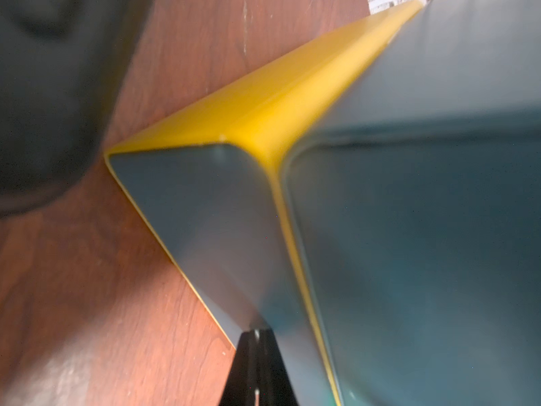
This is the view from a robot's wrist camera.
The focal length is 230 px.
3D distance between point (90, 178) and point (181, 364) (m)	0.101
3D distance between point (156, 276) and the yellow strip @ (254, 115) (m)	0.089
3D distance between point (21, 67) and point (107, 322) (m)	0.086
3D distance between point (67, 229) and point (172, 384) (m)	0.093
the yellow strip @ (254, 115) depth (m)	0.051
